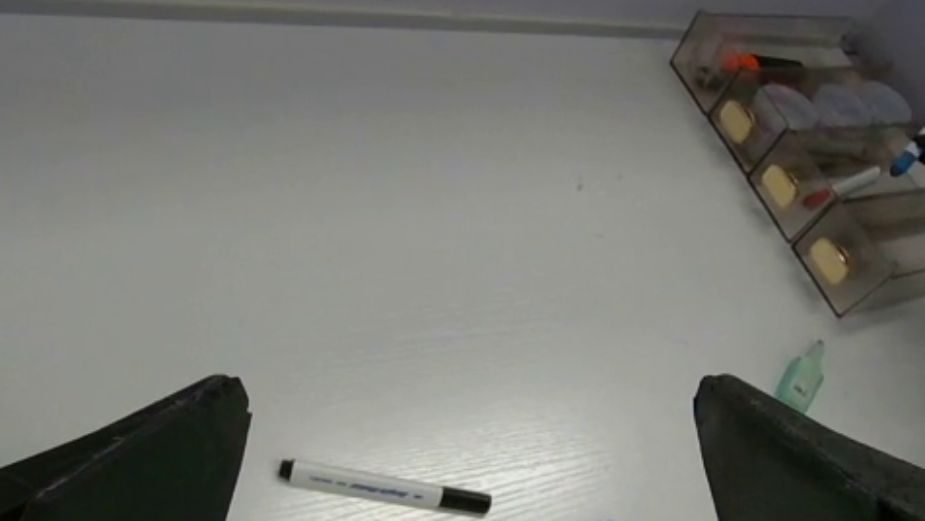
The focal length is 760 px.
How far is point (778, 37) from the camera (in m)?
0.805
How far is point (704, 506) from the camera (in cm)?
49.4
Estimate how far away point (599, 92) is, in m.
0.703
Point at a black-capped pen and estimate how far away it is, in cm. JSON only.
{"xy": [383, 488], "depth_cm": 43.1}
